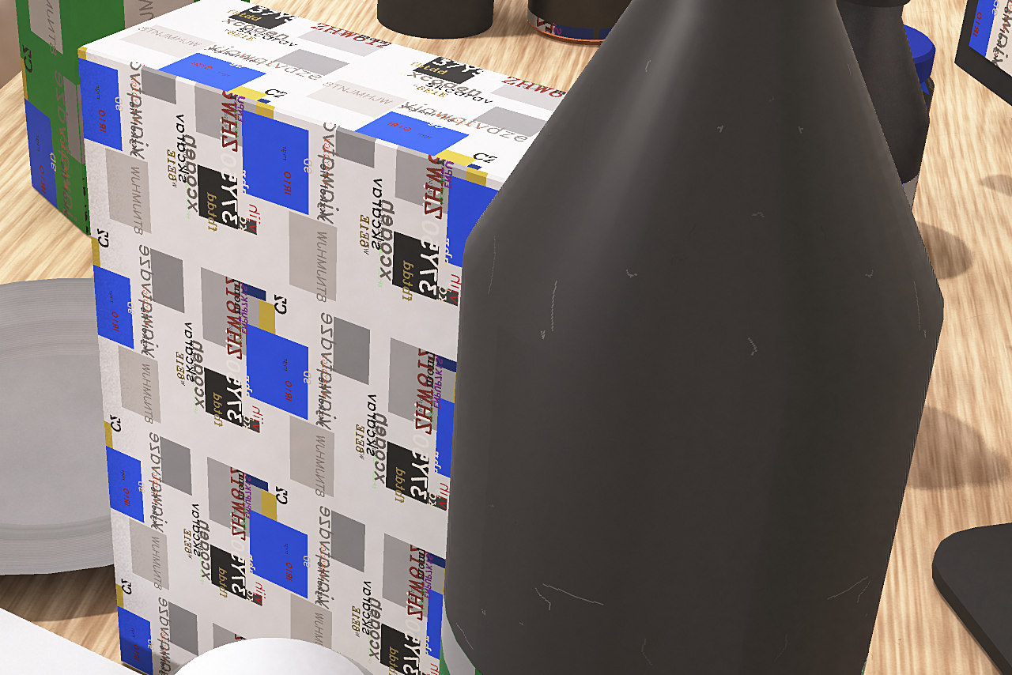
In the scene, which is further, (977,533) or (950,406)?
(950,406)

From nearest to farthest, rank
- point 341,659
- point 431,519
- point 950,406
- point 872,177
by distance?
point 872,177 < point 341,659 < point 431,519 < point 950,406

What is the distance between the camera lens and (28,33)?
0.79 meters

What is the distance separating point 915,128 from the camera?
2.034ft

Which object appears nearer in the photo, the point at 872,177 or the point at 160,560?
the point at 872,177

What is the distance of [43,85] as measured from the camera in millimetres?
791

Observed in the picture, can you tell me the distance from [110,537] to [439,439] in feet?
0.66

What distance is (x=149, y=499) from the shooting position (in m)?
0.50

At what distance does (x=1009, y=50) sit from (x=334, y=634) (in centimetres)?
37.4

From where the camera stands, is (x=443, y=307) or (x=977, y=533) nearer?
(x=443, y=307)

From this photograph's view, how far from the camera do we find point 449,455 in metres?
0.43

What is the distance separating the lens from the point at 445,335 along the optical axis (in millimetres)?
410

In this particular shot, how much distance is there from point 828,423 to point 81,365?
0.47 metres

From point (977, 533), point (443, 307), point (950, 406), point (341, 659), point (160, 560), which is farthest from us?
point (950, 406)

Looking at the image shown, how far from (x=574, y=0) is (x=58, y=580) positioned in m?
0.59

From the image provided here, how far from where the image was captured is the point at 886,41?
0.61 m

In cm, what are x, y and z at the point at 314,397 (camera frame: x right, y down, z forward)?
(-5.1, 1.6, 44.4)

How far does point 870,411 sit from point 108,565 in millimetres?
373

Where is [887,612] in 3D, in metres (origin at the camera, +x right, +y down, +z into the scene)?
(0.135, 0.098, 0.591)

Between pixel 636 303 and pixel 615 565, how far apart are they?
0.160ft

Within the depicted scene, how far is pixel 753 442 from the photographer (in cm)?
27.3

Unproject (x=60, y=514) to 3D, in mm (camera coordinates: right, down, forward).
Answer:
(-162, 64, 603)

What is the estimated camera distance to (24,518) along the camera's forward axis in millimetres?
600
